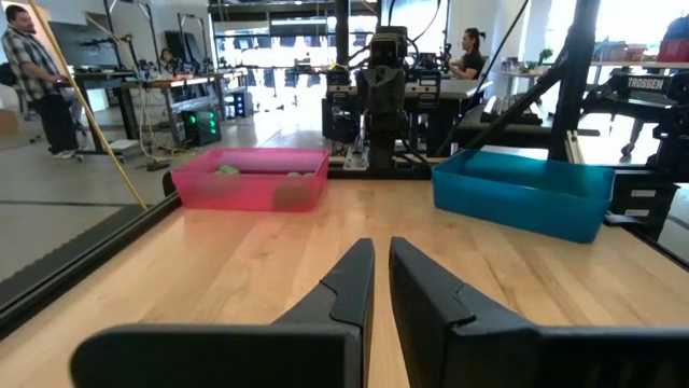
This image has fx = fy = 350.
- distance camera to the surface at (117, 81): 144 in
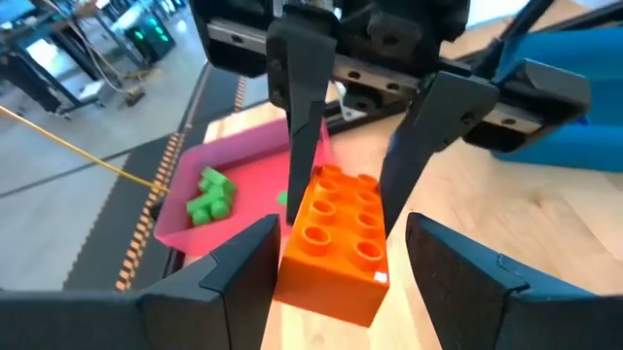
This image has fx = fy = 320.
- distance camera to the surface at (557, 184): 14 in
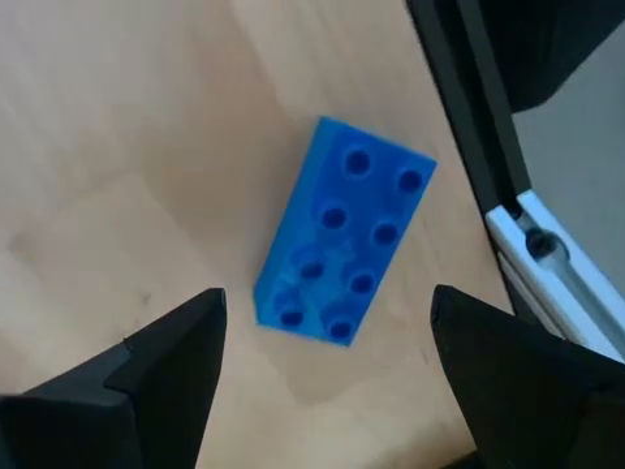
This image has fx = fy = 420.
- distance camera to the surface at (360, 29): 5 in
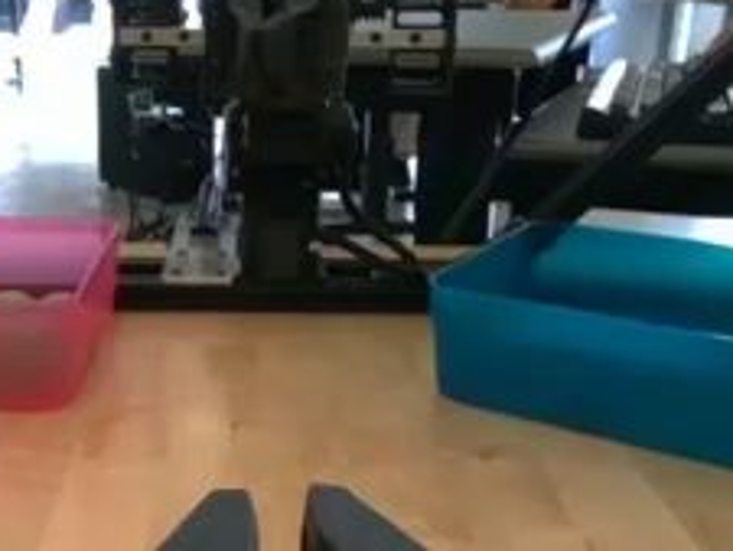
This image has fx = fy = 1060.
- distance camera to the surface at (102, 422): 22 in
